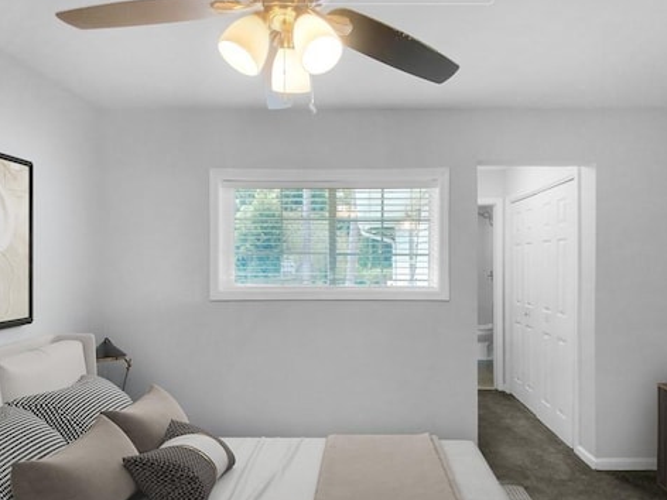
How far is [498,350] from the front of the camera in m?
6.14

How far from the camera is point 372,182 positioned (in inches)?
158

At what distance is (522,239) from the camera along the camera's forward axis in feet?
18.1

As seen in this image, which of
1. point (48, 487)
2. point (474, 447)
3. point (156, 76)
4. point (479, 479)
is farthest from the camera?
point (156, 76)

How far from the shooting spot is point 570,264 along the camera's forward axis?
427cm

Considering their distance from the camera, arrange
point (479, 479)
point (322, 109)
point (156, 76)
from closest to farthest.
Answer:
point (479, 479), point (156, 76), point (322, 109)

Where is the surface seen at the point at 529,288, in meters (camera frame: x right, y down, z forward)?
(1.93, 0.38, 5.32)

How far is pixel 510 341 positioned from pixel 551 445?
1.75m

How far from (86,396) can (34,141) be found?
5.13 feet

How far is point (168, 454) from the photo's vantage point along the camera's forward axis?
218 cm

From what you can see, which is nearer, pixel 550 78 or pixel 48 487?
pixel 48 487

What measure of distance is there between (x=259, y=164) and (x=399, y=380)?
186cm

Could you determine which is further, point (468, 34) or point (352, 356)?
point (352, 356)

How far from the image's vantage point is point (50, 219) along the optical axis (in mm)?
3414

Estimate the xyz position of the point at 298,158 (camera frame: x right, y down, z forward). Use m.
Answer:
(-0.25, -0.66, 4.01)

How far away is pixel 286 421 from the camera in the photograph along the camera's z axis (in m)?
3.93

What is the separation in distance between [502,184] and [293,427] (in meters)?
3.59

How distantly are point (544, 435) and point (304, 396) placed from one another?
2.15m

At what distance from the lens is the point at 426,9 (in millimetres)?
2428

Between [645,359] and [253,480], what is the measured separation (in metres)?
2.94

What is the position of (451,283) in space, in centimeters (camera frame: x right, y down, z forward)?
(85, 24, 391)

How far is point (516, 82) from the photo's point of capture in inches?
131

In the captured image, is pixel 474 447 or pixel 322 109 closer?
pixel 474 447
